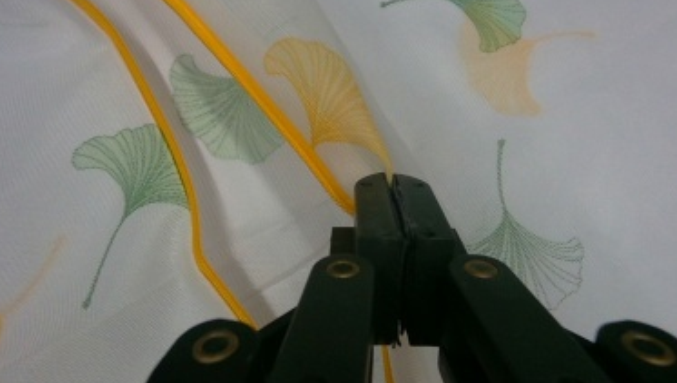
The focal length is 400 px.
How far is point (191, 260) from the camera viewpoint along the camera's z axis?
0.137m

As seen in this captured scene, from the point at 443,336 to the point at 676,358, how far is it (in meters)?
0.037

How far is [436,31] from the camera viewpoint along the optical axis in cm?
17.1

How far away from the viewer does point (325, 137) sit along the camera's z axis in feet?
0.500

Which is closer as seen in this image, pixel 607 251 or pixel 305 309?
pixel 305 309

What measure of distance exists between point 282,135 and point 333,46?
4.6 centimetres

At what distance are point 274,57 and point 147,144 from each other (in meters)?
0.059

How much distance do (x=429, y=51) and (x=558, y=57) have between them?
5.9 centimetres

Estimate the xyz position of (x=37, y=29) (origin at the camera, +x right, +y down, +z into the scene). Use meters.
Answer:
(-0.116, -0.062, 0.155)

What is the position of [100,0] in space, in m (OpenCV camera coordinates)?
(-0.096, -0.077, 0.160)

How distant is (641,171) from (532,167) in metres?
0.048

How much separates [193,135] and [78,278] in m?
0.065

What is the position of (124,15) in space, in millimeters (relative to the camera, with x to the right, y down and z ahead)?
(-86, -71, 159)

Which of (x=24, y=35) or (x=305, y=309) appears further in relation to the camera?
(x=24, y=35)

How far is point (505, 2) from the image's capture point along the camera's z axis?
17.4 centimetres

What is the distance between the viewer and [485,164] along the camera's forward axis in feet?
0.542

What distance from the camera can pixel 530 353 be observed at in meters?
0.053

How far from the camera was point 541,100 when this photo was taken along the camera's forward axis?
0.168 meters

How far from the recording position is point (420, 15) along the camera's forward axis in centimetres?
17.2

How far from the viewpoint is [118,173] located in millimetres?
150
